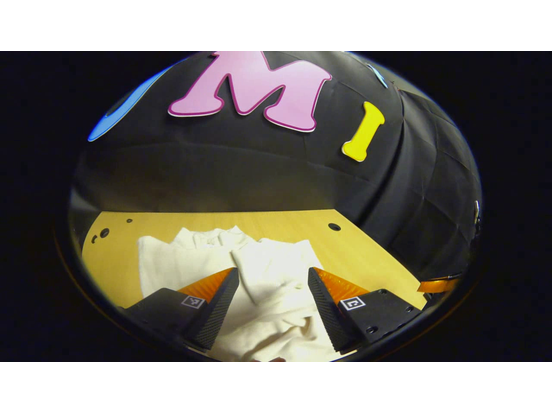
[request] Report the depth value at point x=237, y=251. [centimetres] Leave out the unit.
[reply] 26.5
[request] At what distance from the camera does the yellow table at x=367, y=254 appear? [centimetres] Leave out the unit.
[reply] 34.0
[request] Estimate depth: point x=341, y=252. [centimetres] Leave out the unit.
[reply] 34.1
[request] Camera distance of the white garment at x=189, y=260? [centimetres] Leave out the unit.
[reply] 21.1
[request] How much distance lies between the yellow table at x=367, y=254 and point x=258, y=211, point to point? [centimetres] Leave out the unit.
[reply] 38.8
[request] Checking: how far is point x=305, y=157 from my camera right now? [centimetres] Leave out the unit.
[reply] 35.0
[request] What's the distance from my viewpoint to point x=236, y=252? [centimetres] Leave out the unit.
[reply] 26.1
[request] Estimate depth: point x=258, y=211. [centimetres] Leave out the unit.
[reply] 45.0
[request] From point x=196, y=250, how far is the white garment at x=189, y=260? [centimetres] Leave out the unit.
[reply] 2.9
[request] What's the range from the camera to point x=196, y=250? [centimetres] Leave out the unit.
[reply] 23.5
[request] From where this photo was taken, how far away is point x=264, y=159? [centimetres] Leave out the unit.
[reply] 31.8
